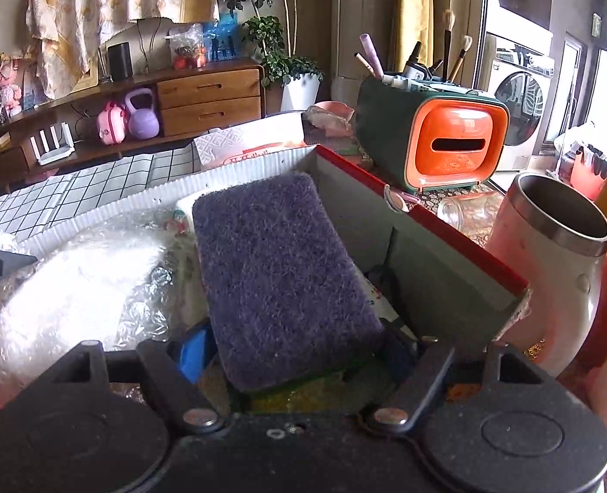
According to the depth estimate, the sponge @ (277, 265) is 0.145 m from the camera.
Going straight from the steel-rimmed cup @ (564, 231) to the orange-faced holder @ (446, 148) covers 0.263 m.
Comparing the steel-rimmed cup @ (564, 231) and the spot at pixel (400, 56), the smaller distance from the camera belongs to the steel-rimmed cup @ (564, 231).
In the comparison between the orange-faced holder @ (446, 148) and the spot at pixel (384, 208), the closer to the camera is the spot at pixel (384, 208).
